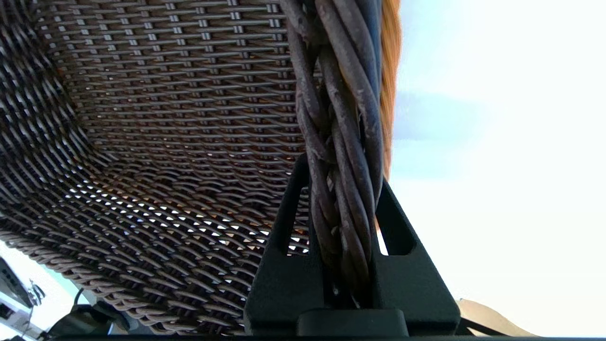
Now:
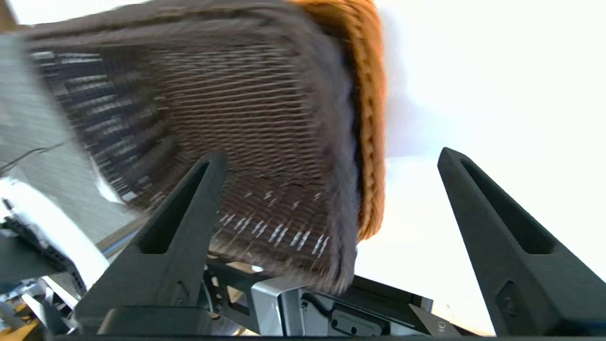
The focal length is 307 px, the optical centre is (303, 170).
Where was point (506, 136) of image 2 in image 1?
[492, 107]
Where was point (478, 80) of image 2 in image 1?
[466, 43]
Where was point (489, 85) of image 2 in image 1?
[478, 50]
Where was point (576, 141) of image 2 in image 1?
[565, 112]
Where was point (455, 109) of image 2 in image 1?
[439, 77]
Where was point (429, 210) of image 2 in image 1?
[406, 189]
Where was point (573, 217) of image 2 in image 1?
[553, 192]
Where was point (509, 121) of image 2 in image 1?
[496, 91]
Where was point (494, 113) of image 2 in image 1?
[481, 81]
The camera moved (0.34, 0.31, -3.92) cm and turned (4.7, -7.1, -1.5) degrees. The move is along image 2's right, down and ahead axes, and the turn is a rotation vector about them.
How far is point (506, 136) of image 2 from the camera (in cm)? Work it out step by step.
Same point in image 1: (492, 107)
Lens distortion: small
Without the rotation = (492, 107) rotated by (-4.7, 7.1, 1.5) degrees = (547, 134)
Disparity in x = 547 - 506 = 41 px
Pixels from centre = 547 - 303 = 244 px
Depth = (focal length * move right - pixels from centre * move ahead) / disparity = (307 * 0.34 - 244 * (-3.92)) / 41 = (104.38 - (-956.48)) / 41 = 1060.86 / 41 = 25.9 cm
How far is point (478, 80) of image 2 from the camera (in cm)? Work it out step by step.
Same point in image 1: (466, 43)
Lens distortion: small
Without the rotation = (466, 43) rotated by (-4.7, 7.1, 1.5) degrees = (516, 68)
Disparity in x = 516 - 478 = 38 px
Pixels from centre = 516 - 303 = 213 px
Depth = (focal length * move right - pixels from centre * move ahead) / disparity = (307 * 0.34 - 213 * (-3.92)) / 38 = (104.38 - (-834.96)) / 38 = 939.34 / 38 = 24.7 cm
